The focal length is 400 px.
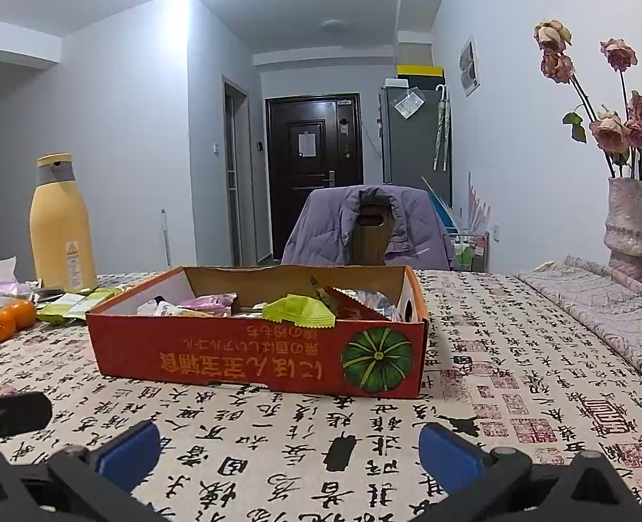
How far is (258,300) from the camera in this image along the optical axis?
0.563m

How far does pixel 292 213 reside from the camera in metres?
5.122

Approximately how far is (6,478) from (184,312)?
335 millimetres

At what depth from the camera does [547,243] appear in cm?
134.3

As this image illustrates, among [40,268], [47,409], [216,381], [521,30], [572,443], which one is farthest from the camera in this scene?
[521,30]

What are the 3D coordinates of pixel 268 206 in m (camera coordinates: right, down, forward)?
(-0.674, -0.712, 5.119)

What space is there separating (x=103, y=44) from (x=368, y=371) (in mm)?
3698

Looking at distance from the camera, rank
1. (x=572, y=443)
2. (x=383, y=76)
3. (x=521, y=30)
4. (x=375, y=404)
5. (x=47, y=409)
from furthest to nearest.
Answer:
(x=383, y=76) > (x=521, y=30) > (x=375, y=404) > (x=572, y=443) > (x=47, y=409)

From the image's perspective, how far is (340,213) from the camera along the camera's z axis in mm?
1411

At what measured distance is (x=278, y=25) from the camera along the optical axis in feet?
12.264

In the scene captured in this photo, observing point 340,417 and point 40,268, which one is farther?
point 40,268

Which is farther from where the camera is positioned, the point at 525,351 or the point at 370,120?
the point at 370,120

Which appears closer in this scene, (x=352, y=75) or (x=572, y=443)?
(x=572, y=443)

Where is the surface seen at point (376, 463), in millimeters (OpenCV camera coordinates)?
(39, 133, 238)

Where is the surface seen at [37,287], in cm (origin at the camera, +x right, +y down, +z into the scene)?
(-59.2, 3.0, 68.5)

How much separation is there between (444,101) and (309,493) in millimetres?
3333

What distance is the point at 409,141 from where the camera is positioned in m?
3.144

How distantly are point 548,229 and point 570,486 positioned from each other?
4.994 ft

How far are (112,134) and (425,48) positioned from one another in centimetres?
298.6

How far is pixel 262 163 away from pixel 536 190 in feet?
12.750

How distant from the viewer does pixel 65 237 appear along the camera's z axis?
70.2 centimetres

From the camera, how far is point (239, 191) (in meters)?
4.139

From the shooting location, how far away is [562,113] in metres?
1.129
